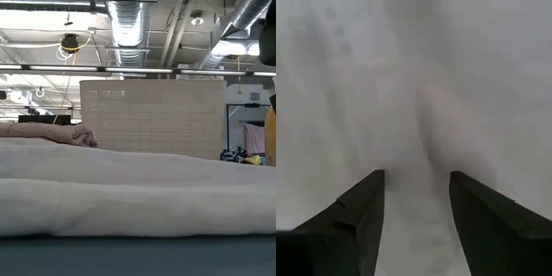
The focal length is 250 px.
Q: Work out how far the white cloth at pixel [406, 115] is from the camera's viewpoint.
(1) 11.8 cm
(2) 20.5 cm
A: (1)
Q: how far to strafe and how far to raise or lower to aim at the white cloth at pixel [406, 115]
(1) left 0.3 cm, down 2.5 cm
(2) left 0.3 cm, up 2.5 cm
A: (2)
